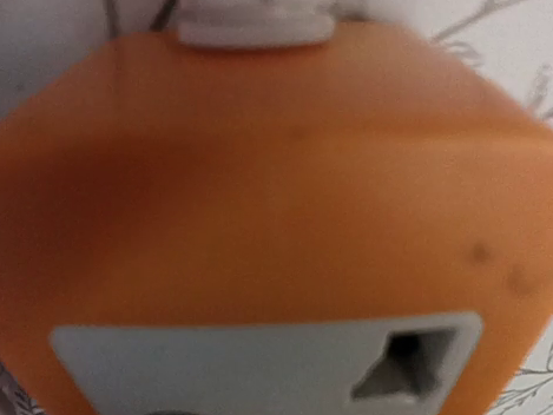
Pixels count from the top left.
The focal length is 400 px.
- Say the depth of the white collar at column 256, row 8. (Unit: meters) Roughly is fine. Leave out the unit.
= 0.04
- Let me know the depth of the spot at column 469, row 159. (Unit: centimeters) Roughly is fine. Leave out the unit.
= 2
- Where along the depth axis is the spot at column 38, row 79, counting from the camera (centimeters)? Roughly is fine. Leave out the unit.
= 4
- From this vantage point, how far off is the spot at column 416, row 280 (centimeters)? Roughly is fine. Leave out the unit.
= 3
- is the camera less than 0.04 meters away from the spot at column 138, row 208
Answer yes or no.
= yes
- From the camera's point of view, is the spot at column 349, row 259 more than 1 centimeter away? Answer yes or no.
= yes
